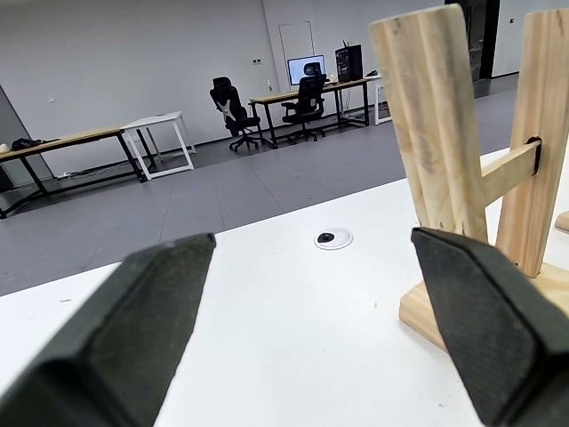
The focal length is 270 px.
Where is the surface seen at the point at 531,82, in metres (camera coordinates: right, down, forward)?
(0.177, -0.110, 0.200)

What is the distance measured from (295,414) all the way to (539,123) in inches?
11.91

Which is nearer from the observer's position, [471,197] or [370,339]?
[471,197]

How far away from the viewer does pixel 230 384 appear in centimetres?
25.2

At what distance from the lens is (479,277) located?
63mm

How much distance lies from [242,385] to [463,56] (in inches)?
11.50

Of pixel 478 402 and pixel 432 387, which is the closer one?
pixel 478 402

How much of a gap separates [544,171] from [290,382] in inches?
11.14

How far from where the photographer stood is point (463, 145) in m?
0.152

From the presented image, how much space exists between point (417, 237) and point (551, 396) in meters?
0.053

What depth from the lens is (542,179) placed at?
22.4 cm

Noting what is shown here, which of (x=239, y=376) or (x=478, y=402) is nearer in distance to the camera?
(x=478, y=402)

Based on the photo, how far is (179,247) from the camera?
0.250 feet

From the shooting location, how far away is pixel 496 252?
67mm

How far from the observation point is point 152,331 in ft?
0.208

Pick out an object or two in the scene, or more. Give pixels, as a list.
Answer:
- lit monitor [297,70]

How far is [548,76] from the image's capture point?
189 mm

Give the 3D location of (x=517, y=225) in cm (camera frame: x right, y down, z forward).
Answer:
(21.0, -0.2, 25.6)
